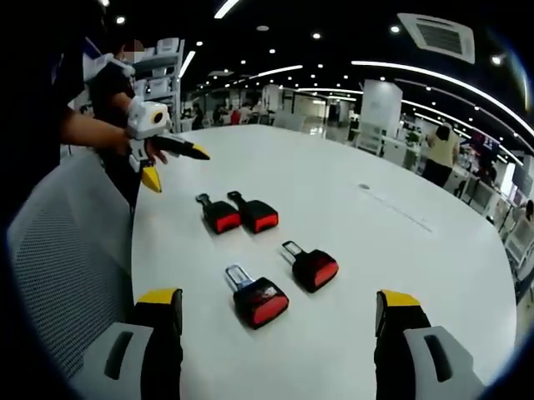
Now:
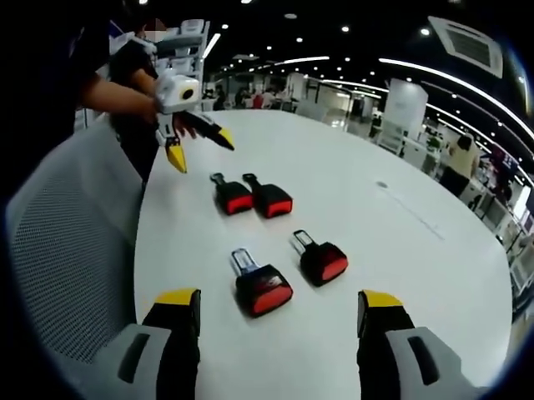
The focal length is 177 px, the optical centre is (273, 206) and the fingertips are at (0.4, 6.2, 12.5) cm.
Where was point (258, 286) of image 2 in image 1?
[255, 298]
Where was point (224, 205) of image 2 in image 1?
[212, 224]
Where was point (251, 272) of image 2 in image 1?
[246, 287]
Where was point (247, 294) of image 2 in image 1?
[245, 307]
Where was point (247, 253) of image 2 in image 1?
[240, 269]
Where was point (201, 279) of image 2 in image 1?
[198, 296]
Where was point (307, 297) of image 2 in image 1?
[302, 304]
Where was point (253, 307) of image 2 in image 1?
[252, 319]
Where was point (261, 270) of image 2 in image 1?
[256, 283]
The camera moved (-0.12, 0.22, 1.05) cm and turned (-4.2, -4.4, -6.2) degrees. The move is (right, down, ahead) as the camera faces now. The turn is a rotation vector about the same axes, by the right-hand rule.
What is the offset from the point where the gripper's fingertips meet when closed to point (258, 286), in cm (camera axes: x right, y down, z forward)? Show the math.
Match in image 1: (255, 298)
Lens distortion: small
Without the rotation = (255, 298) rotated by (4.2, 4.4, 6.2) degrees = (260, 280)
Parallax in y = 280 - 286 = -6 px, too small to triangulate
Estimated depth ~ 16.4 cm
Right of the camera ~ -1.5 cm
Down from the camera ~ 8.0 cm
From the fingertips = (right, down, depth) - fingertips = (-1.5, 8.0, 16.4) - (0.4, 6.2, 12.5) = (-1.9, 1.8, 3.9) cm
Between the fingers? no
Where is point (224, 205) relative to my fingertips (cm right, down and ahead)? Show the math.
Match in image 1: (212, 224)
Lens distortion: small
Without the rotation = (212, 224) rotated by (4.2, 4.4, 6.2) degrees = (226, 205)
Parallax in x = 226 - 224 = 2 px, too small to triangulate
Estimated depth ~ 29.0 cm
Right of the camera ~ -8.3 cm
Down from the camera ~ -0.2 cm
From the fingertips = (right, down, depth) - fingertips = (-8.3, -0.2, 29.0) - (0.4, 6.2, 12.5) = (-8.7, -6.4, 16.5) cm
Between the fingers? no
